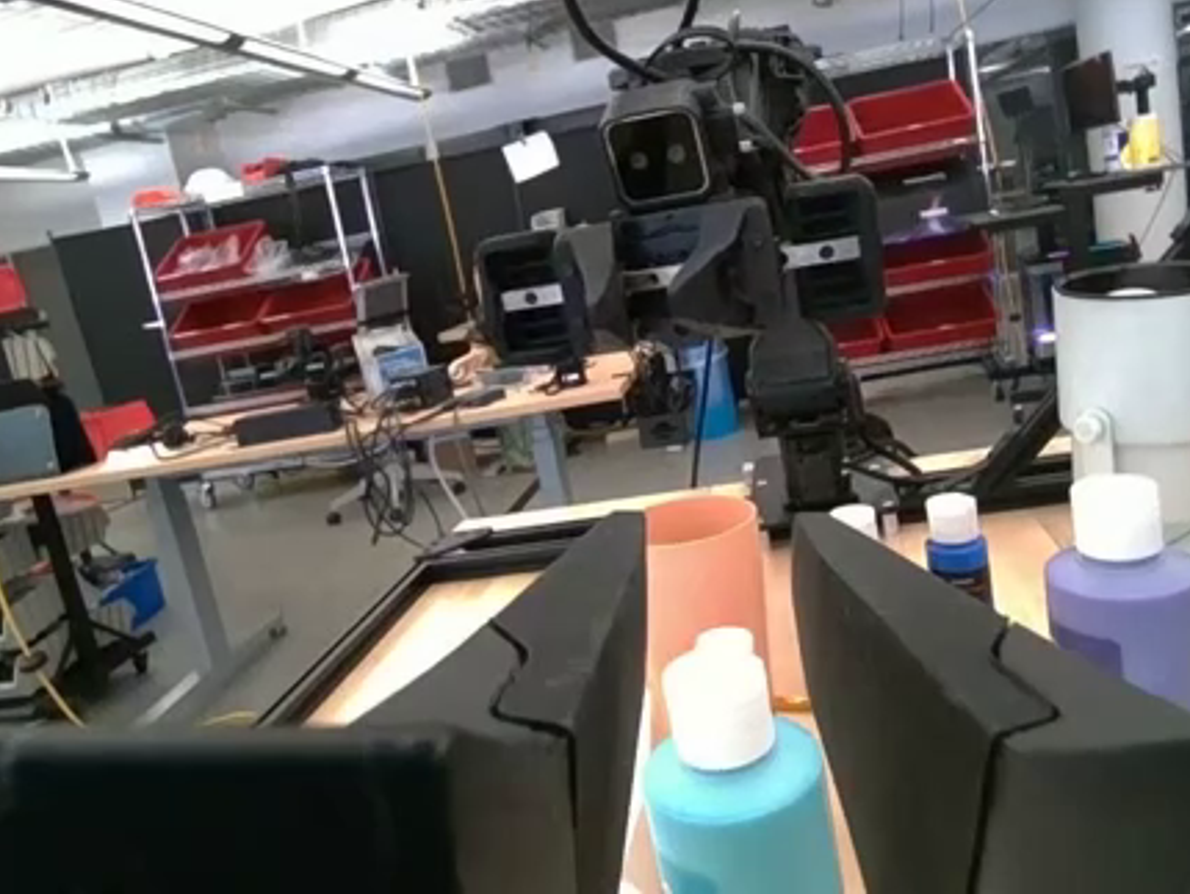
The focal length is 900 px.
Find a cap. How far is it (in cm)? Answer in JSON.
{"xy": [1116, 505], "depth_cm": 29.9}
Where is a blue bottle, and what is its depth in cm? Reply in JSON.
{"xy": [734, 770], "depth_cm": 23.0}
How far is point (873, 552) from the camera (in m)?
0.091
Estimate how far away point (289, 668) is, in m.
2.789
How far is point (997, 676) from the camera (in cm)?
6.5
